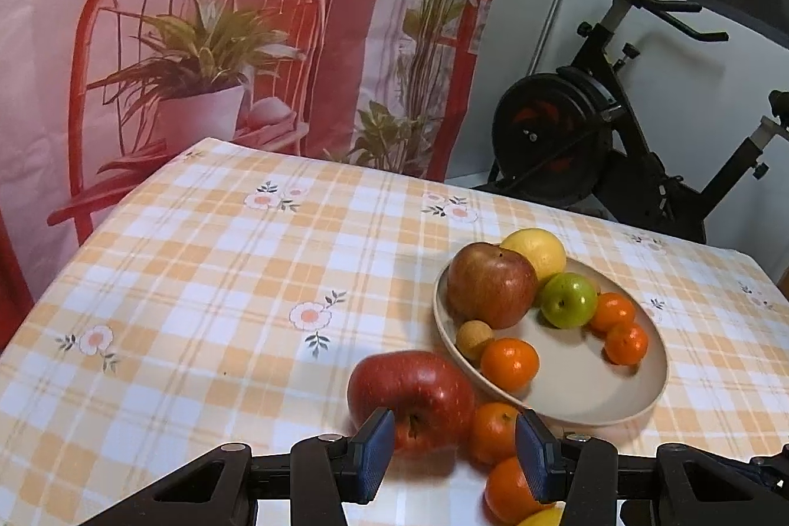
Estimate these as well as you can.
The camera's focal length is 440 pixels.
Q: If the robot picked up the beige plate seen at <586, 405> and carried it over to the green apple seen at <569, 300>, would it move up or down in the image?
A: up
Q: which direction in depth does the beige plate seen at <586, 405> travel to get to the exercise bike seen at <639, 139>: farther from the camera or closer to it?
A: farther
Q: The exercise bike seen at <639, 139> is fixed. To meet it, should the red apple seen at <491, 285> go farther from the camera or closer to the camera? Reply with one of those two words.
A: farther
